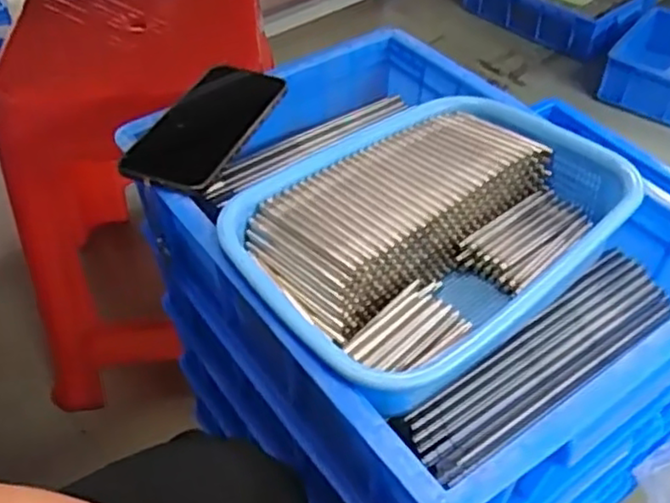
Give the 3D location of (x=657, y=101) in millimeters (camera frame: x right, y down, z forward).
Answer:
(683, -317, 1434)

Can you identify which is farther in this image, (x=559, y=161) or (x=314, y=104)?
(x=314, y=104)

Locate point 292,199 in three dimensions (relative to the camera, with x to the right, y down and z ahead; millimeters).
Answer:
(-31, -38, 497)

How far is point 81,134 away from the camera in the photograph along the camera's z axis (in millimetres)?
698

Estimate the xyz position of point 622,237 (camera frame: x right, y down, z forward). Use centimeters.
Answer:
(22.0, -1.1, 51.8)

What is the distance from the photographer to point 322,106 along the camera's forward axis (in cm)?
66.8

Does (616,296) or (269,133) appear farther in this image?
(269,133)

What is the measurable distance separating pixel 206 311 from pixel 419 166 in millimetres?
205

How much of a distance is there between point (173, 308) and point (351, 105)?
269 millimetres

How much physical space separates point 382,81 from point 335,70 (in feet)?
0.204

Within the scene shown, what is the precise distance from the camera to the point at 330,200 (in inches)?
19.58

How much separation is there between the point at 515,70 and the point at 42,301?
4.028ft

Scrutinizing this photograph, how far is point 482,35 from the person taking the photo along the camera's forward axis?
65.15 inches

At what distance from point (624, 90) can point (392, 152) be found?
3.670ft

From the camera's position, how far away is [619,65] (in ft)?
4.771

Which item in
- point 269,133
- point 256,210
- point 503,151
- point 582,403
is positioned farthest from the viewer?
point 269,133

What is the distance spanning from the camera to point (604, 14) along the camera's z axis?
5.316ft

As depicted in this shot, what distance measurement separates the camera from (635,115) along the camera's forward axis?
1.469 metres

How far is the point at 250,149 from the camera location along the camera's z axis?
62.5cm

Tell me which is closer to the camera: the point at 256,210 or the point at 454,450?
the point at 454,450

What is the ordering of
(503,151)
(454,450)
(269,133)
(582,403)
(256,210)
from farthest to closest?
(269,133)
(503,151)
(256,210)
(454,450)
(582,403)

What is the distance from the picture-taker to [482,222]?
537 mm

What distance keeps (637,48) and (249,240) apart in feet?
4.773
